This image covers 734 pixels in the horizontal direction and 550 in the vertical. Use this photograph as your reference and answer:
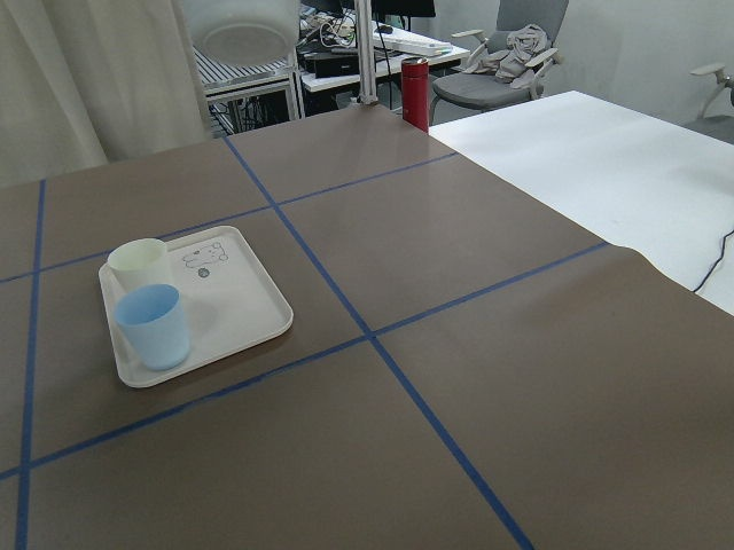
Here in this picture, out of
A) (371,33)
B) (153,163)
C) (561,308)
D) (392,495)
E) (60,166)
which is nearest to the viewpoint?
(392,495)

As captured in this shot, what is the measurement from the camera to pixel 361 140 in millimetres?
1185

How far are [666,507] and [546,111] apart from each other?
1287mm

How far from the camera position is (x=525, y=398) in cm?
57.2

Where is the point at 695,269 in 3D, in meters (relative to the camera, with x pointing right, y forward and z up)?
(0.554, 0.896, 0.006)

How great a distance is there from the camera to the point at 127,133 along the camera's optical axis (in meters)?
1.715

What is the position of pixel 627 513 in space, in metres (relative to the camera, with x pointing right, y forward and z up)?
(0.226, 0.461, -0.210)

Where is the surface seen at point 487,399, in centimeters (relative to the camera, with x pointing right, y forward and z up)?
(12.9, 57.4, -13.7)

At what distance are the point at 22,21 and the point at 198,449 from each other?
140.5cm

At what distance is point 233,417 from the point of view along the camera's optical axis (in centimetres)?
57.9

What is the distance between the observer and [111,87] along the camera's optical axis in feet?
5.329

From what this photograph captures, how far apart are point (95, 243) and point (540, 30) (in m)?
2.517

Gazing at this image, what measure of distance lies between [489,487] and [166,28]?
1.634m

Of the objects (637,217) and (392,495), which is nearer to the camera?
(392,495)

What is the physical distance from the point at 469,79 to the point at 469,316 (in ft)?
8.323

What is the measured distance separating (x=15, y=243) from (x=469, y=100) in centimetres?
223.9

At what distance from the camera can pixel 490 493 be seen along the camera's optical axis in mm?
486

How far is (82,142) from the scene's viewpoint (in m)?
1.602

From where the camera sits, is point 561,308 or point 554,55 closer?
point 561,308

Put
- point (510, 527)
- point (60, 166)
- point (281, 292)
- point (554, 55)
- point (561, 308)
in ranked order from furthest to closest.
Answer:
point (554, 55), point (60, 166), point (281, 292), point (561, 308), point (510, 527)

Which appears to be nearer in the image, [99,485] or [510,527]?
[510,527]

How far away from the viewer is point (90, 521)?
19.31 inches

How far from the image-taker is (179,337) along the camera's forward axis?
62.9 cm
